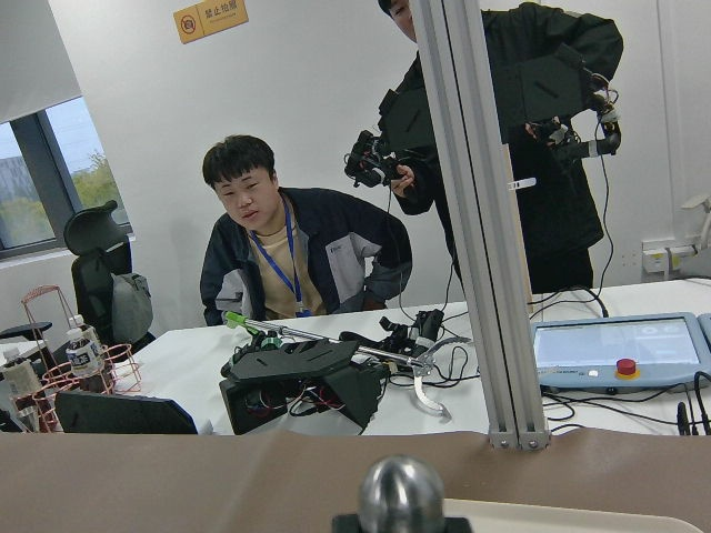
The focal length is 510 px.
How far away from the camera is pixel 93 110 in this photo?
289.3cm

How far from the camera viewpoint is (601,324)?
1.000 metres

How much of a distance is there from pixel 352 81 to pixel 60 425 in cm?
194.9

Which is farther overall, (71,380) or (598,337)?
(71,380)

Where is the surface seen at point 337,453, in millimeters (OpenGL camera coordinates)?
(-27, -257, -699)

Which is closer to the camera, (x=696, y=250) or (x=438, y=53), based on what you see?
(x=438, y=53)

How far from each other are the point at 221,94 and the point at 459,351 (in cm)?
211.2

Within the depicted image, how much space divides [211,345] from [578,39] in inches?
51.69

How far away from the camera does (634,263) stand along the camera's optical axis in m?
2.373

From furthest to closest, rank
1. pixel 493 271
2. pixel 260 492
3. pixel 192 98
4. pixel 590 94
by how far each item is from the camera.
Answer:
pixel 192 98 → pixel 590 94 → pixel 260 492 → pixel 493 271

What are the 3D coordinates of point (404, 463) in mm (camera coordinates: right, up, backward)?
(15, -60, -156)

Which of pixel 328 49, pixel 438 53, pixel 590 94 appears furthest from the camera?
pixel 328 49

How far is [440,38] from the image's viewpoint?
492 mm

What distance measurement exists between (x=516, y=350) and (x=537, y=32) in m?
1.133

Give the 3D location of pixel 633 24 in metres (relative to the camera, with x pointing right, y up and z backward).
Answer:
(1.128, 0.978, -2.084)

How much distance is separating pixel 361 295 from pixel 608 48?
99.9 centimetres

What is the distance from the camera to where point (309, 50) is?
248.9cm

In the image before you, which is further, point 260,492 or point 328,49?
point 328,49

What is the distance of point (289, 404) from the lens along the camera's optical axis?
3.393 feet

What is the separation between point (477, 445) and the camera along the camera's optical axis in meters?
0.640

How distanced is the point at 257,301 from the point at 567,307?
0.948 meters

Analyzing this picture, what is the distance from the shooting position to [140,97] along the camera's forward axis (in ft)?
9.164

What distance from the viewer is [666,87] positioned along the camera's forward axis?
211.8cm
